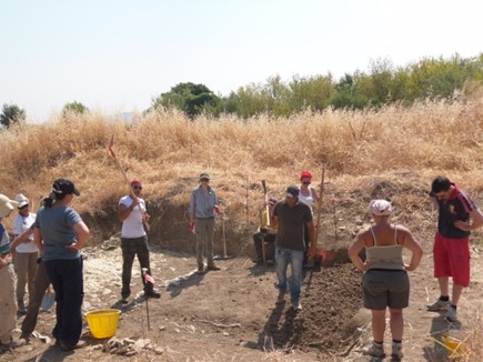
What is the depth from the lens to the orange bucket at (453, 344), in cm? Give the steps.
Opposite edges: (446, 333), (461, 357)
Real span across the line of sight ≈ 23.3 cm
Span in the image = √((461 - 446)² + (357 - 333)²) = 28 px
Focal length ≈ 580 px
Depth = focal length × real span / span in the image = 580 × 23.3 / 28 = 482.6 cm
